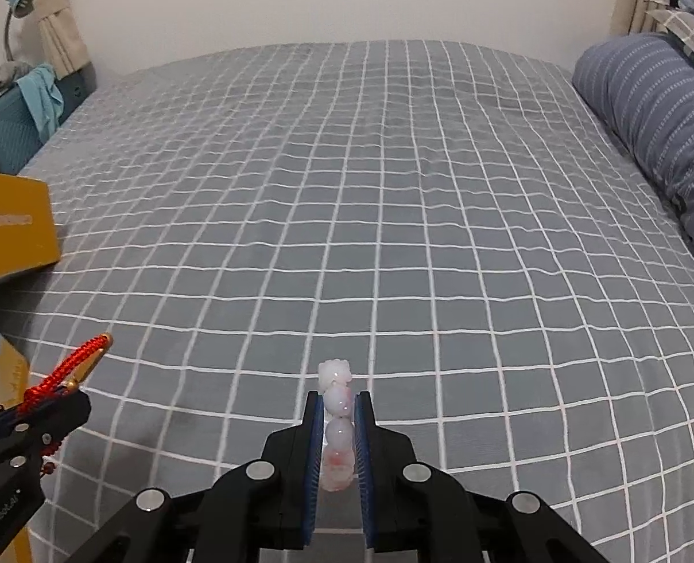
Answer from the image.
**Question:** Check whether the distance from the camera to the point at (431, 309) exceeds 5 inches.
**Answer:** yes

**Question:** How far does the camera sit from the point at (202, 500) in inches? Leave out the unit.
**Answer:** 2.4

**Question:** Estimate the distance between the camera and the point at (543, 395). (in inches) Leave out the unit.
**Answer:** 8.7

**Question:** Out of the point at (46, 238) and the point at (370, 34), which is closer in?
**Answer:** point at (46, 238)

